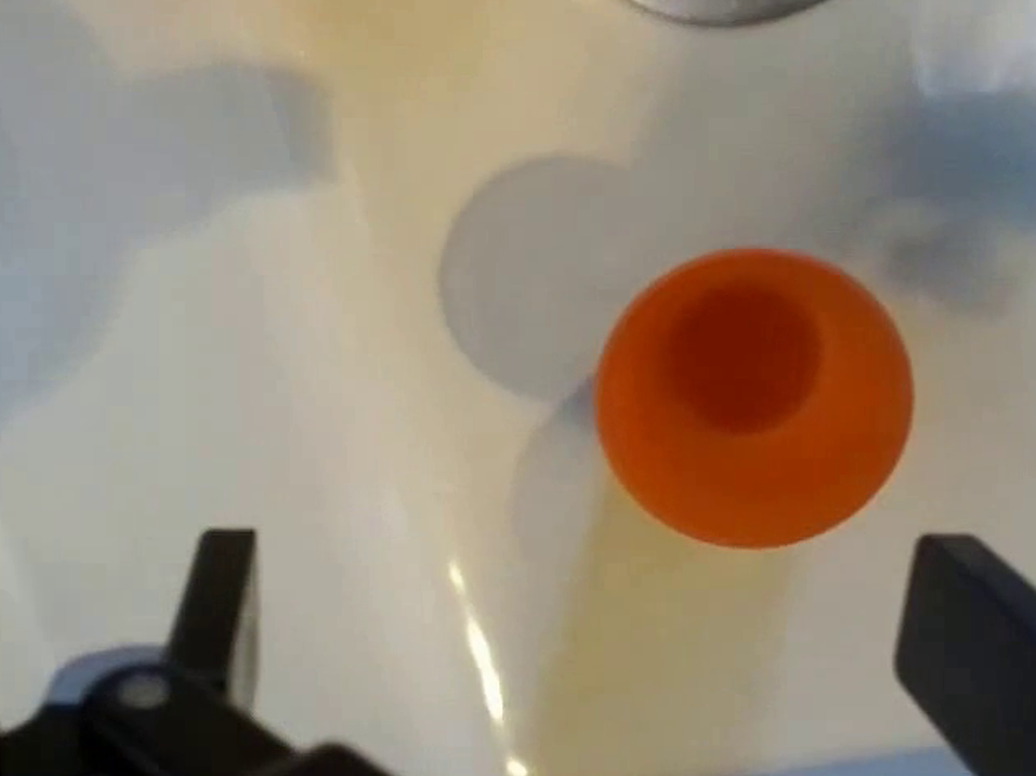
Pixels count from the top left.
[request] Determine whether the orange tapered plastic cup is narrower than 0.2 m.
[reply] yes
